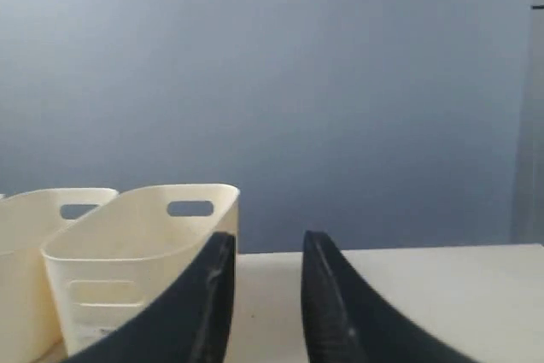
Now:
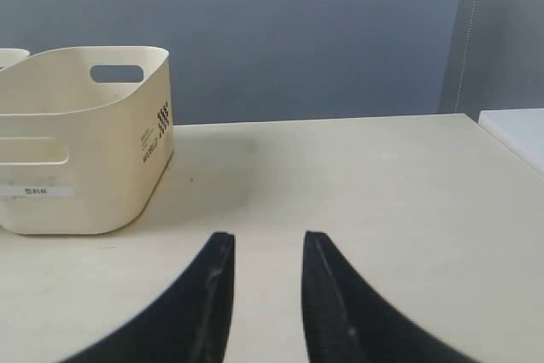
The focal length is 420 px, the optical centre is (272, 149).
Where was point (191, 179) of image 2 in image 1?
[254, 318]
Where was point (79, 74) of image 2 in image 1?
[157, 210]
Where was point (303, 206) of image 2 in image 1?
hidden
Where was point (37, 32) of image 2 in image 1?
[122, 166]
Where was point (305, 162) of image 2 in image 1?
hidden
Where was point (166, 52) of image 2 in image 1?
[237, 190]
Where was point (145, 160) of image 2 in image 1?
hidden
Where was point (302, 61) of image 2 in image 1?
[362, 189]
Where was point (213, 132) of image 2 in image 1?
[276, 265]
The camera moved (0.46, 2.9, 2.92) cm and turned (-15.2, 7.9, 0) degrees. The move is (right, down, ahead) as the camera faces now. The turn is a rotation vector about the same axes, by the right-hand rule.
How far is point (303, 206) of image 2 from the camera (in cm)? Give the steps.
Match in image 1: hidden, so can't triangulate
Depth ~ 49.6 cm
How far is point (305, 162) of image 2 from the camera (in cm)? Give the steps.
Match in image 1: hidden, so can't triangulate
Depth ~ 59.1 cm
